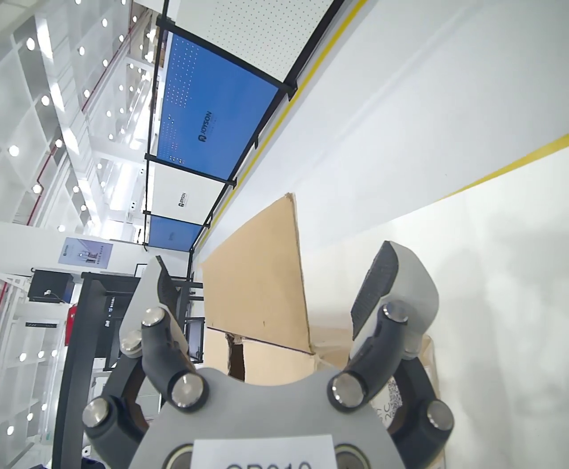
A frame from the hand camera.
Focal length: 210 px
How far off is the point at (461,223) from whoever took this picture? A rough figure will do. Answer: 21 cm
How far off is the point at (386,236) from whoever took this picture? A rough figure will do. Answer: 28 cm
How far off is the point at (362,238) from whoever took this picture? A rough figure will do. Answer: 32 cm
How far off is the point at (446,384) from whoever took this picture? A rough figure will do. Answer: 20 cm
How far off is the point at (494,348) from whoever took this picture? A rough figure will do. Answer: 17 cm
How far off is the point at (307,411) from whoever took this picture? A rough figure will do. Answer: 6 cm
